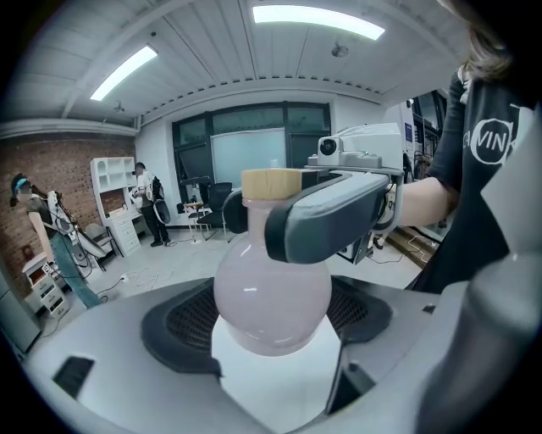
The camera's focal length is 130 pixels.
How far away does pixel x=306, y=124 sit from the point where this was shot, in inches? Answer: Approx. 90.3 in
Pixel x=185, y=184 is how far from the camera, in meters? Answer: Approx. 2.685 m
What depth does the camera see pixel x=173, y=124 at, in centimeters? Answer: Approx. 215.7 cm
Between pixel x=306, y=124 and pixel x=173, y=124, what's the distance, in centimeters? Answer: Approx. 302.3 cm
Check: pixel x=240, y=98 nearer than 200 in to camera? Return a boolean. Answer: True
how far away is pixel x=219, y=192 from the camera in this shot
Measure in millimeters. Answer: Approx. 2182 mm
